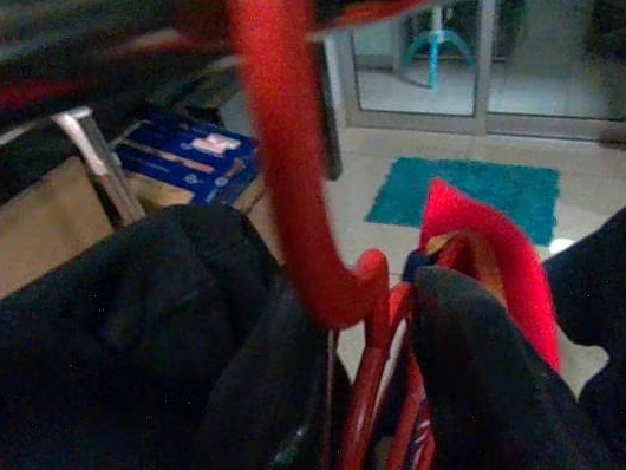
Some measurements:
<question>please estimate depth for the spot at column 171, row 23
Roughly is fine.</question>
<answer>0.06 m from the camera.</answer>
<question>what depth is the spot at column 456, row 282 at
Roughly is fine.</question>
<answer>Roughly 0.08 m from the viewpoint.</answer>
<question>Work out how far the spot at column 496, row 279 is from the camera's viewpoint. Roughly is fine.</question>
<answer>It's 0.14 m away.</answer>
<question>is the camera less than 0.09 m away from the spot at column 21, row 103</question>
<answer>Yep</answer>
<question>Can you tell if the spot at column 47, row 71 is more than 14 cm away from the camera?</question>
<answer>Nope</answer>
